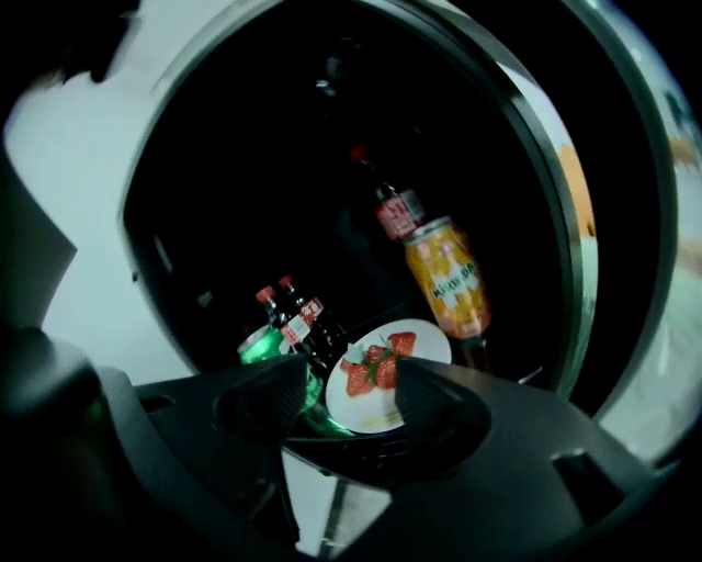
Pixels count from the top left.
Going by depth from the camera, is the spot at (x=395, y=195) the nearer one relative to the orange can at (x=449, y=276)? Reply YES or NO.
NO
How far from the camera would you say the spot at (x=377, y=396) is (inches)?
5.6 in
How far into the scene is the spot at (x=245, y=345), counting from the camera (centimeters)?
17.6 cm
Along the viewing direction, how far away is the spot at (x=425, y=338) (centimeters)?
17.4 cm
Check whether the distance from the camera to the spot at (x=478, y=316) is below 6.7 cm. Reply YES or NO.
NO
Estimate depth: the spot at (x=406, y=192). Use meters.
0.169 m
